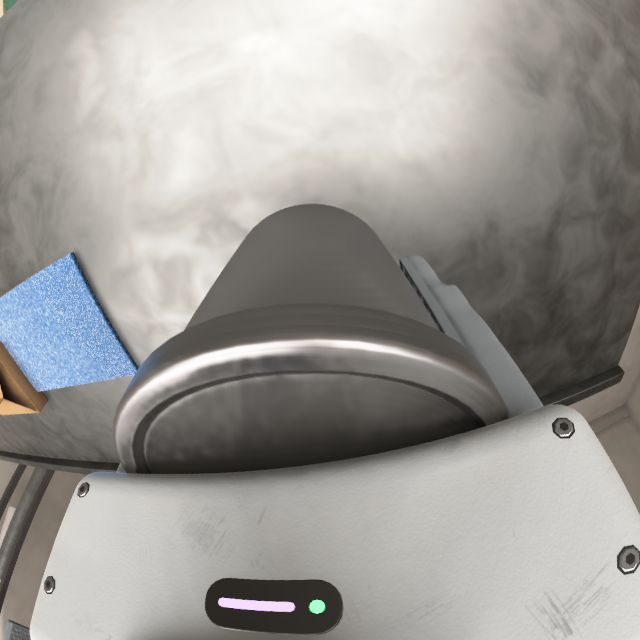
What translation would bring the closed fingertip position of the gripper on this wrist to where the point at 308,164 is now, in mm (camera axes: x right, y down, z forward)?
(-6, -108, 74)

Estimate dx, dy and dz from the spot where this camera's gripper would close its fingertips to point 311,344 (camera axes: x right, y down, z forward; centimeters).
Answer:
(0.2, 1.4, -10.8)

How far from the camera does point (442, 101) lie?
0.622ft

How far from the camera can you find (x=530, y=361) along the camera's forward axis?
335 mm

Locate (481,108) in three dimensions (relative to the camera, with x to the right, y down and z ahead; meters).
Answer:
(0.131, -0.171, 0.189)

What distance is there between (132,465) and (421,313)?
7.3 centimetres

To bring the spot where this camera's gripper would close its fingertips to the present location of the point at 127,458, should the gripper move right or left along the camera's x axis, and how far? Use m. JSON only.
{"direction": "left", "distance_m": 0.038}

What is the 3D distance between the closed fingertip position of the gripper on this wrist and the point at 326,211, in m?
0.042

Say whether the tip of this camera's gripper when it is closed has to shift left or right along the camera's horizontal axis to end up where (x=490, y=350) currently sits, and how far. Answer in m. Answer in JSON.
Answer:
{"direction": "right", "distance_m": 0.047}

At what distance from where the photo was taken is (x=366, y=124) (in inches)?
7.98

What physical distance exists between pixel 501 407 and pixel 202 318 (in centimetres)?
5.9

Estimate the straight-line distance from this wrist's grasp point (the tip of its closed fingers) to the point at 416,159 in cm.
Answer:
15.7

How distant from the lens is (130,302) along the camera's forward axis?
0.919 feet

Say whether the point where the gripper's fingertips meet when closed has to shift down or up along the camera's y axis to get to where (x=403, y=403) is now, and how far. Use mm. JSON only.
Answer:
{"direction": "down", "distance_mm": 24}

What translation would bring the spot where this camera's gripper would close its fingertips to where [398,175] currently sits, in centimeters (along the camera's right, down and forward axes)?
(6.5, -10.3, 7.9)

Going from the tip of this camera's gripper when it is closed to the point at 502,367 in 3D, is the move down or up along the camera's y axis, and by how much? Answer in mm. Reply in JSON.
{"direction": "down", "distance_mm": 23}

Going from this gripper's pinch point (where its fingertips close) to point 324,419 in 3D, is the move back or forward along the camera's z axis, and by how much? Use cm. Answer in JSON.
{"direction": "back", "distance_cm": 9.8}

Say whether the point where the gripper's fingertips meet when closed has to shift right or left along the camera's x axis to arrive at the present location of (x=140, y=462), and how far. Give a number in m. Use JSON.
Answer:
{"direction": "left", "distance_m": 0.036}

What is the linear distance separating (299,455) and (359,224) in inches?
3.62

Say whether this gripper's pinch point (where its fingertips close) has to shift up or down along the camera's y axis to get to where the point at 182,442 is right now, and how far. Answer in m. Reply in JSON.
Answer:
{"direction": "down", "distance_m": 0.034}
